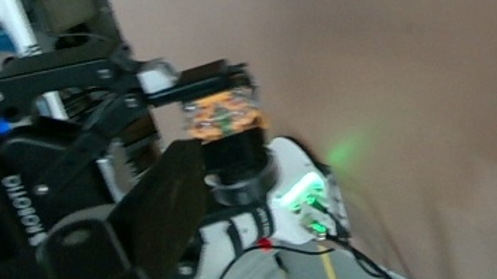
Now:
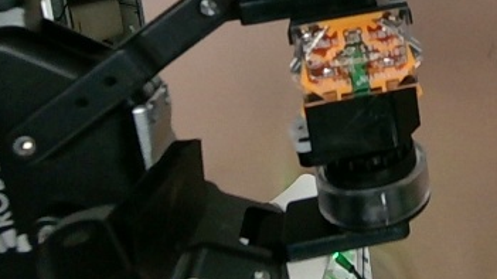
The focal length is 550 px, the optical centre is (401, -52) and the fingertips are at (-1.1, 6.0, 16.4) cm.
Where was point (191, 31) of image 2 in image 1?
[124, 119]
